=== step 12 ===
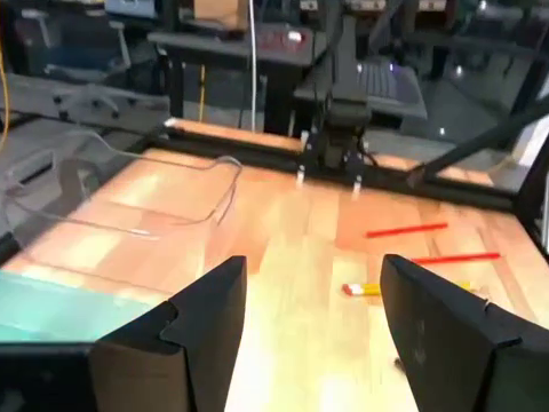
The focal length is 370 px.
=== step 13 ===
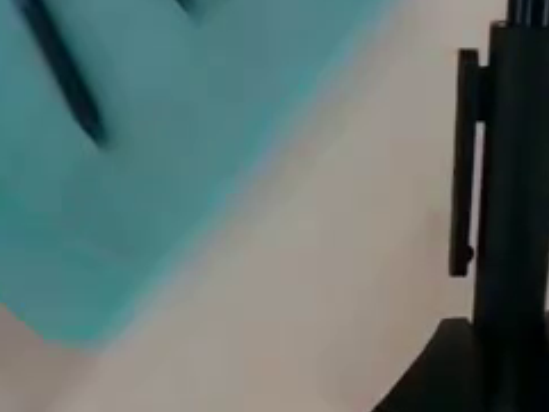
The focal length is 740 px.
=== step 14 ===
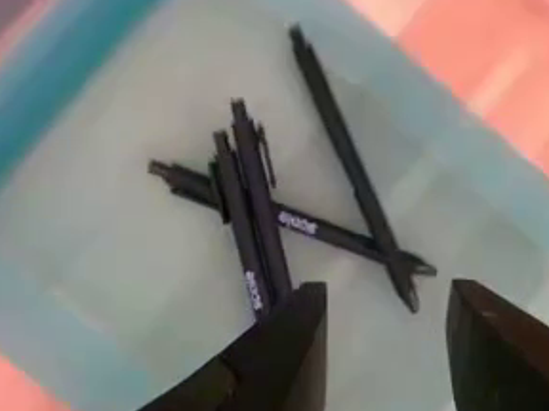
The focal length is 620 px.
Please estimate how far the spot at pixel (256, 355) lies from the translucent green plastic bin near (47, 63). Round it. My estimate is 0.2 meters.
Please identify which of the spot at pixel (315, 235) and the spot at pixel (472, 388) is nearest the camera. The spot at pixel (472, 388) is nearer.
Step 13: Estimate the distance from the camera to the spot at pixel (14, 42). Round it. The depth is 0.3 meters.
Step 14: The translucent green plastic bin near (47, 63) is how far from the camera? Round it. Somewhere near 0.3 meters.
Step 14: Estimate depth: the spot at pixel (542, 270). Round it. Somewhere near 0.3 meters.
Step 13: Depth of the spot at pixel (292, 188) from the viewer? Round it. 0.3 meters from the camera.
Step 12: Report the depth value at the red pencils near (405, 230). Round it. About 0.6 meters.
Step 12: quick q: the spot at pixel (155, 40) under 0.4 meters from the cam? no
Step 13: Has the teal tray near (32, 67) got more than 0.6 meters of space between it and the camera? no
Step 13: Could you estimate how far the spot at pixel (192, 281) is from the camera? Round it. I'd say 0.3 meters.
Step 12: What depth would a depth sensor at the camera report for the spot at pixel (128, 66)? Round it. It's roughly 3.4 meters from the lens.
